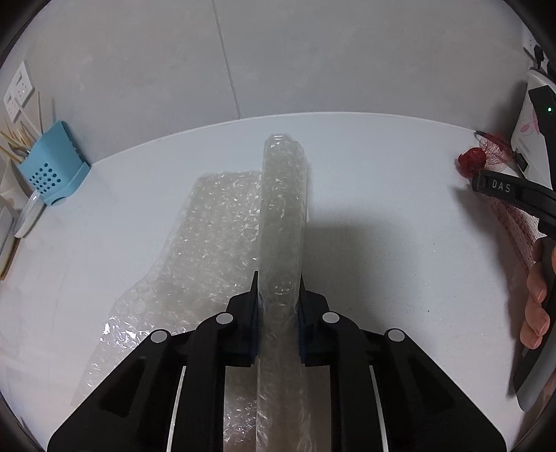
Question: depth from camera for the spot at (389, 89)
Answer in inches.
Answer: 8.4 inches.

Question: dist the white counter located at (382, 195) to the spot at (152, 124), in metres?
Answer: 0.318 metres.

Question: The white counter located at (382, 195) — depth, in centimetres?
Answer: 16.1 centimetres.

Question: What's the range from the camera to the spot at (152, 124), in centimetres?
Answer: 25.6 centimetres.

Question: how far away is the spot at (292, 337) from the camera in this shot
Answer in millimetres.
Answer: 88 millimetres.

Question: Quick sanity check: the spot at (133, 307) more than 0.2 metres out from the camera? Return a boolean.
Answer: False

